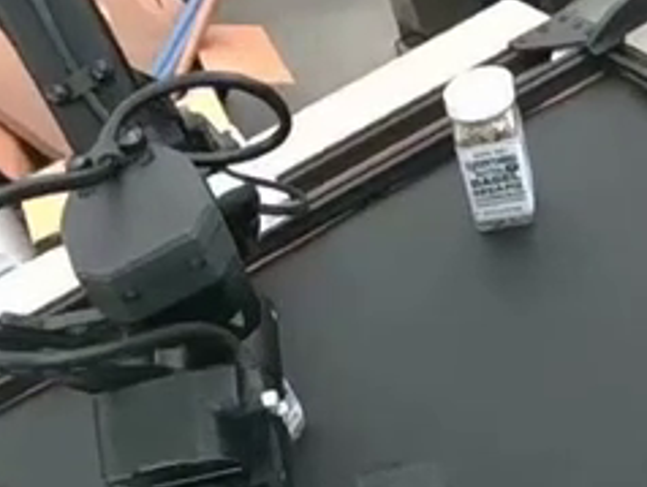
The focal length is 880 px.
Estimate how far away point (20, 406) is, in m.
0.711
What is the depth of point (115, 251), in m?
0.323
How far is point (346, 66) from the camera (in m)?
2.779
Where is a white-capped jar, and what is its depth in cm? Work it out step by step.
Position in the image: (479, 96)
Endpoints: (474, 68), (506, 228)
Span in pixels = √((506 − 474)² + (228 − 68)²) = 163 px
Actual span ≈ 11.4 cm
Depth = focal length × actual span ÷ span in pixels = 880 × 11.4 ÷ 163 = 61.5 cm
